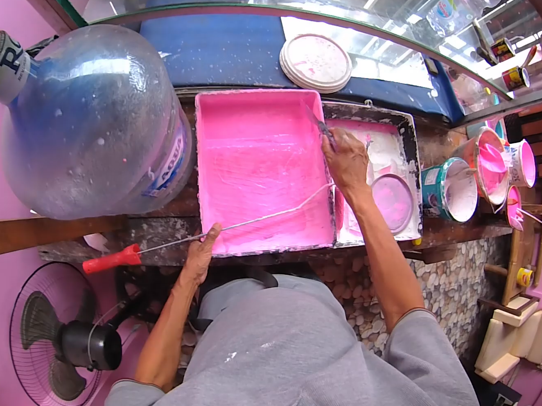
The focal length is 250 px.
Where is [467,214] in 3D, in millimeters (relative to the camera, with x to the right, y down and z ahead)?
(537, 24, 532)

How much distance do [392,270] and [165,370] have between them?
40.3 cm

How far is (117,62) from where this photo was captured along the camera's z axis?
0.624 ft

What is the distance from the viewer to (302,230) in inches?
21.11

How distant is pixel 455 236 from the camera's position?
27.95 inches

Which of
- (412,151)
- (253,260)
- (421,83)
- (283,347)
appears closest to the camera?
(283,347)

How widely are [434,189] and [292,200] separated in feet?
1.232

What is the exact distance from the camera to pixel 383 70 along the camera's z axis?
3.001 feet

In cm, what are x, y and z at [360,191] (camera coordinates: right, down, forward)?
(14.5, -2.0, 39.3)

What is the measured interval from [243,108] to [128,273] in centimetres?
113.7

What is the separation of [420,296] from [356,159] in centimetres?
24.2

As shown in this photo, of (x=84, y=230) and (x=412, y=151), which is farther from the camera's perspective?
(x=412, y=151)

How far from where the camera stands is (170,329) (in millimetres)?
360

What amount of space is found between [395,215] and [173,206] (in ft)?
1.831

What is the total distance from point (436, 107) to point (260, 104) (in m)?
0.550

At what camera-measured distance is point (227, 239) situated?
518 millimetres

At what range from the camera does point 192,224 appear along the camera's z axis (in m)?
0.565

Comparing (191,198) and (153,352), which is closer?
(153,352)

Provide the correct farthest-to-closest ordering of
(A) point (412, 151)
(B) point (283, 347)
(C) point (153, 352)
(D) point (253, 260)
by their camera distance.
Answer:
(A) point (412, 151)
(D) point (253, 260)
(C) point (153, 352)
(B) point (283, 347)

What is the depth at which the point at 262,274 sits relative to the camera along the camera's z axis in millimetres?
469

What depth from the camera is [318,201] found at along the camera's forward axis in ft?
1.808

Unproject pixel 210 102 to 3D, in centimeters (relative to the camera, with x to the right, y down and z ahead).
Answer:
(-13.2, -22.6, 51.7)
